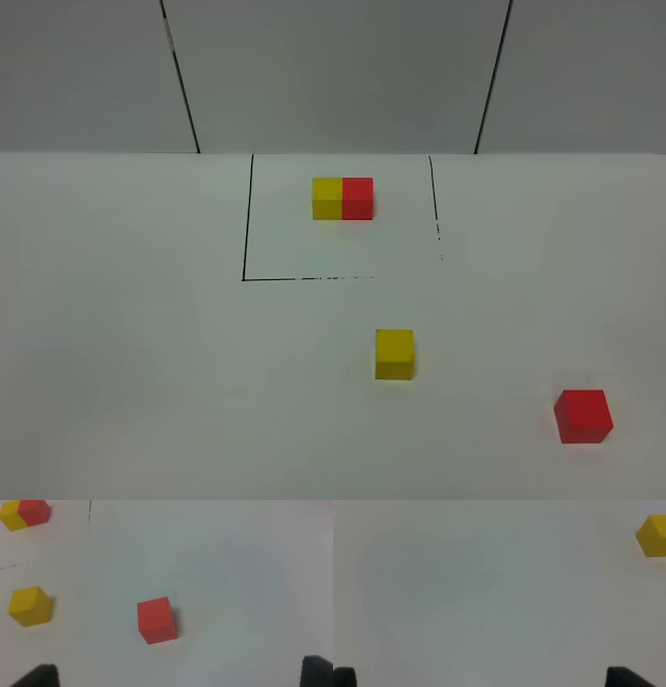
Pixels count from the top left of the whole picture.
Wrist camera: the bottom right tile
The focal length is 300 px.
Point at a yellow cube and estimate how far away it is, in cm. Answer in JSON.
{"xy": [654, 534], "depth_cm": 39.7}
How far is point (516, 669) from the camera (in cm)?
31.2
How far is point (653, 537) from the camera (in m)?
0.398
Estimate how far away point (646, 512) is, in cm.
45.2
